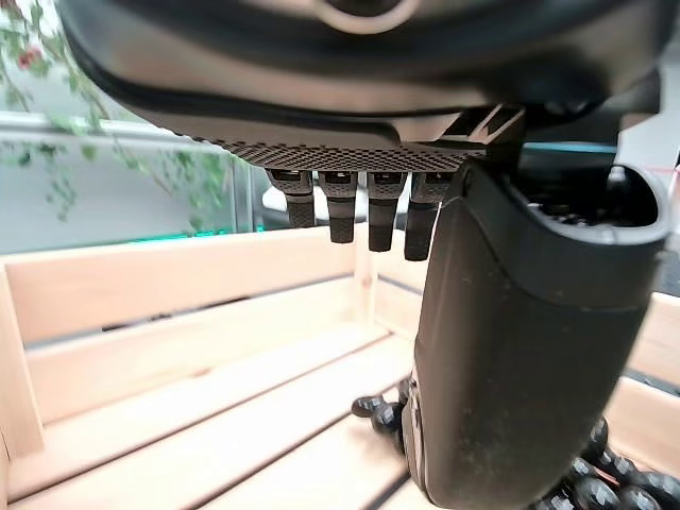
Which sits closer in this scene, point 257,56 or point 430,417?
point 257,56

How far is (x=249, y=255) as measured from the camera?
1.095ft

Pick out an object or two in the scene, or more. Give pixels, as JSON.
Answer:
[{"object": "grapes", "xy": [595, 483]}]

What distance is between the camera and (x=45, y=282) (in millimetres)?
232

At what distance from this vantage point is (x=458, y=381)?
67mm

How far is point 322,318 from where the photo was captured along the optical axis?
15.46 inches

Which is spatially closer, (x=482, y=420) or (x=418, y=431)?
(x=482, y=420)

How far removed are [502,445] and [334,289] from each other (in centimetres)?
34.1

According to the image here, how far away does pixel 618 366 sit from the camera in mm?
55

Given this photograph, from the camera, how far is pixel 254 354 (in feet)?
1.094

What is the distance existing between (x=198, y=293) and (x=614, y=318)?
1.052ft

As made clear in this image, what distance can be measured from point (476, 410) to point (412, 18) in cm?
6.7

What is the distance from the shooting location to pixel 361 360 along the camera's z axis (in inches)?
13.30

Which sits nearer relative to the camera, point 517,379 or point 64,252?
point 517,379

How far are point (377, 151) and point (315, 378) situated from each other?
0.900ft

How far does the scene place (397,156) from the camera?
0.075m

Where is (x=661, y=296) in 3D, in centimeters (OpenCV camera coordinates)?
(22.6, 2.3, 24.2)

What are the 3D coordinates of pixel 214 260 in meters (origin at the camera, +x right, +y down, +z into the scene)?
(-0.141, -0.006, 0.313)
